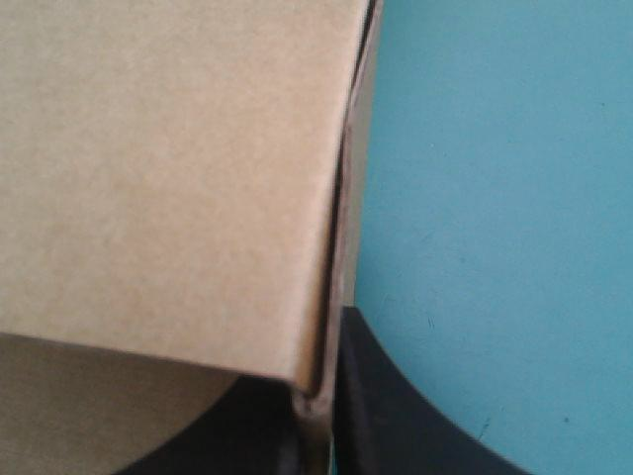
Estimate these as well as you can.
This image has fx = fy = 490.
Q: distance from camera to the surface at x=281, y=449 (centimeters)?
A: 6.4
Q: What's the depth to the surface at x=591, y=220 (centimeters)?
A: 26.0
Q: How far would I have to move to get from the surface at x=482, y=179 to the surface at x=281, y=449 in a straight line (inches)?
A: 9.3
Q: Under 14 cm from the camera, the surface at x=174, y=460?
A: Yes
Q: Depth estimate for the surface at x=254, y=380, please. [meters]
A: 0.085
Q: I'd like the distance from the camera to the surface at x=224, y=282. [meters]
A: 0.070
